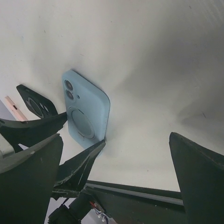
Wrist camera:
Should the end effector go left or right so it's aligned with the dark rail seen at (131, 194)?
For the dark rail seen at (131, 194), it's right.
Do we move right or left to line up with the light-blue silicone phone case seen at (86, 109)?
Left!
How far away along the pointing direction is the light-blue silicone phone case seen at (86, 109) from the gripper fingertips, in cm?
Estimated 7.4 cm.
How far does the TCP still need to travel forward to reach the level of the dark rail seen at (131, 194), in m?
Looks like 0.021 m.
